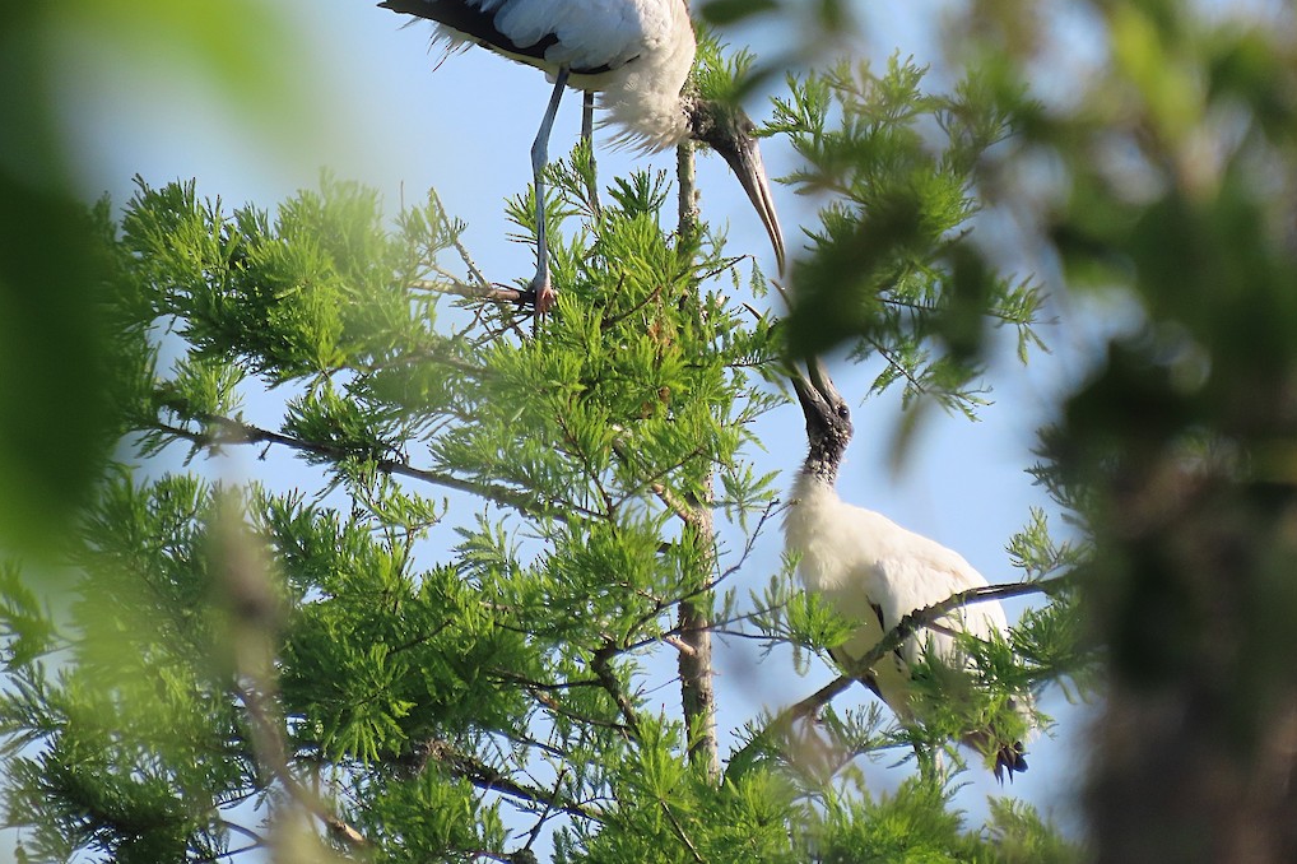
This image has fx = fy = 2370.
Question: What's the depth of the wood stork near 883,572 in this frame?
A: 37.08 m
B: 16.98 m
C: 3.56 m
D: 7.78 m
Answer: C

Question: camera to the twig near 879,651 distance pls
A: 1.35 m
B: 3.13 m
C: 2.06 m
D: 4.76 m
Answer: B

